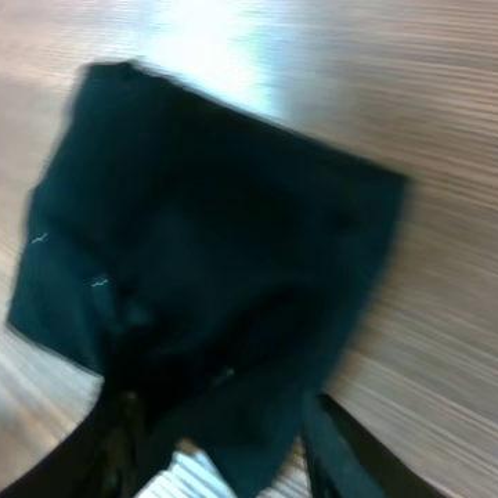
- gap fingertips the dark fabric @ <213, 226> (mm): 129
